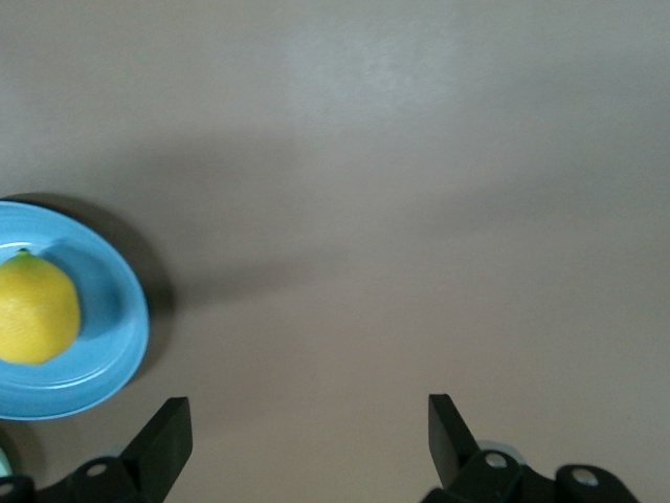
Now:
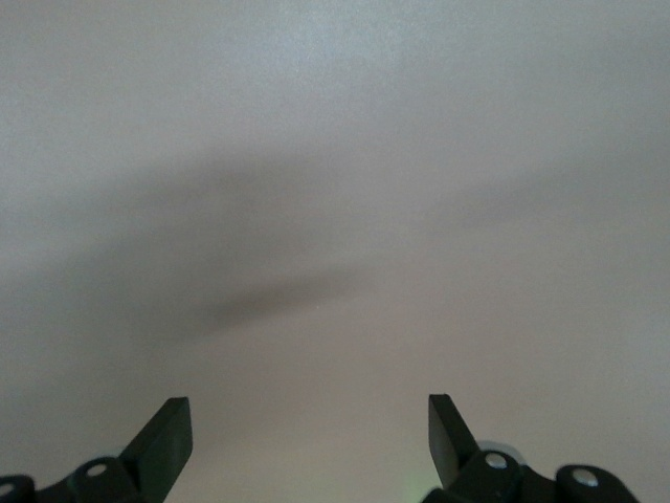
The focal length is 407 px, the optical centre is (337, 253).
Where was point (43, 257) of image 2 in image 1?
[234, 345]
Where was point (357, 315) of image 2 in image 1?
[470, 397]
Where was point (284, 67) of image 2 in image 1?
[452, 211]
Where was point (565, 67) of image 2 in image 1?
[653, 218]
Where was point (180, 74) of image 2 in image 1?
[375, 213]
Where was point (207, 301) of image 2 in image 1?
[356, 383]
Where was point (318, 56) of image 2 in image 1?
[479, 204]
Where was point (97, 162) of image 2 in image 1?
[296, 274]
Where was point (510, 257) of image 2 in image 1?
[592, 354]
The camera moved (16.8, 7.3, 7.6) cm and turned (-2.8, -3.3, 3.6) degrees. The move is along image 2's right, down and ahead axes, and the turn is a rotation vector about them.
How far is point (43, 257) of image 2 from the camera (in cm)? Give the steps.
In image 1: (234, 345)
Lens distortion: small
Without the rotation = (234, 345) rotated by (2.8, 3.3, -3.6) degrees = (265, 329)
Disparity in x = 265 - 43 = 222 px
Pixels from centre = 265 - 337 = -72 px
Depth = (focal length × move right - pixels from centre × move ahead) / disparity = (407 × 16.8 - (-72) × 7.6) / 222 = (6837.6 - (-547.2)) / 222 = 7384.8 / 222 = 33.3 cm
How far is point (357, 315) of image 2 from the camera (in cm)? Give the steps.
In image 1: (470, 397)
Lens distortion: small
Without the rotation = (470, 397) rotated by (2.8, 3.3, -3.6) degrees = (502, 368)
Disparity in x = 502 - 357 = 145 px
Pixels from centre = 502 - 337 = 165 px
Depth = (focal length × move right - pixels from centre × move ahead) / disparity = (407 × 16.8 - 165 × 7.6) / 145 = (6837.6 - 1254) / 145 = 5583.6 / 145 = 38.5 cm
